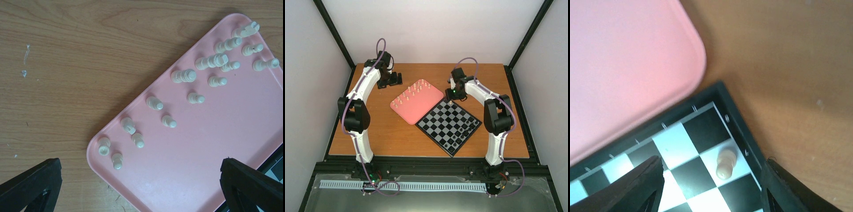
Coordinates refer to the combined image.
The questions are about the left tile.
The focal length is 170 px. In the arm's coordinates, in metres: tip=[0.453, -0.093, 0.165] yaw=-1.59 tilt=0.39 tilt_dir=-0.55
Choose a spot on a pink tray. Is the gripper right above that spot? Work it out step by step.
Pink tray: pixel (212, 145)
Spot straight below the gripper: (119, 123)
Gap right in the picture ≈ 0.146 m
Gap up in the picture ≈ -0.044 m
Picture right, in the arm's axes = (cos(yaw), sin(yaw)) = (cos(-1.59), sin(-1.59)) = (-0.019, -1.000)
Picture up, in the arm's axes = (-sin(yaw), cos(yaw)) = (1.000, -0.019)
Move = gap right * picture right + gap up * picture up = 0.146 * (-0.019, -1.000) + (-0.044) * (1.000, -0.019) = (-0.047, -0.145) m
Target = tip + move = (0.453, -0.093) + (-0.047, -0.145) = (0.406, -0.238) m
Length of the move = sqrt((-0.047)^2 + (-0.145)^2) = 0.152 m
Lined up (within 0.02 m)? 0.152 >= 0.02, so no
